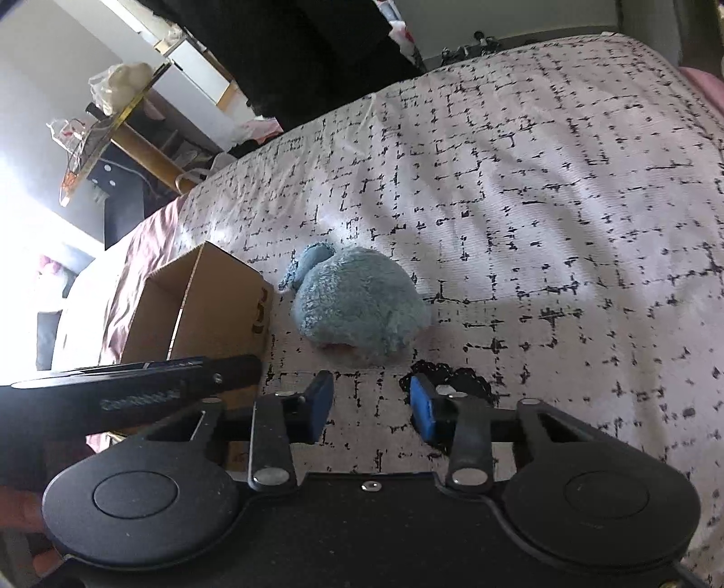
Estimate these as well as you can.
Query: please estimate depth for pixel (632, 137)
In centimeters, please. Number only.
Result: 21.8
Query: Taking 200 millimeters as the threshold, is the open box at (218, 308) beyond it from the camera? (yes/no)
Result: Yes.
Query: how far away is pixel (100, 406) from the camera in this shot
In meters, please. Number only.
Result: 0.085
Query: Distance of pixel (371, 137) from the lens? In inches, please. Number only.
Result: 15.8
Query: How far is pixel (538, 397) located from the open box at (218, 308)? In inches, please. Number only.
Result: 10.5
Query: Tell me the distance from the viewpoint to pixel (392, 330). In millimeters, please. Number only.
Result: 217
